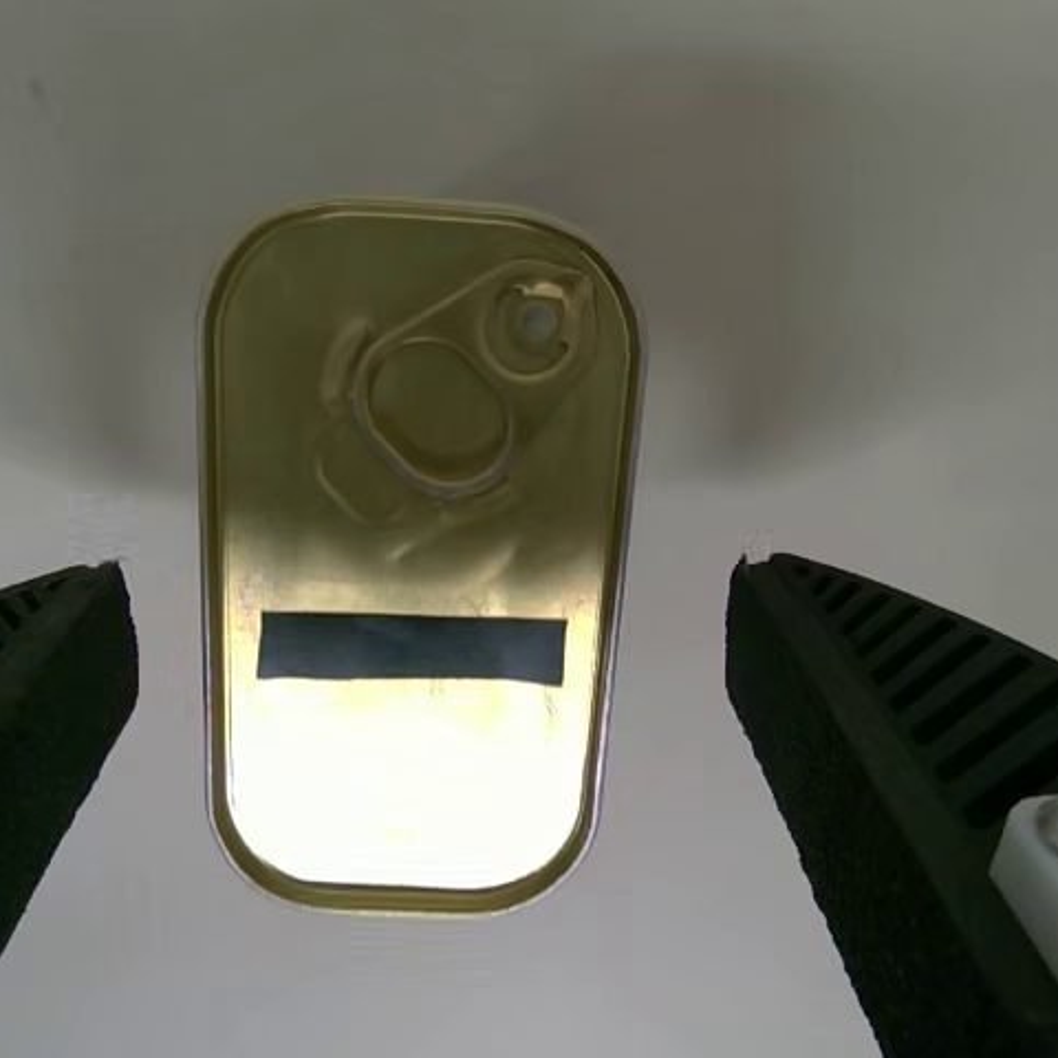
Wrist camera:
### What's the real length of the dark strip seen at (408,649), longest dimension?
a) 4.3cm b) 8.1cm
a

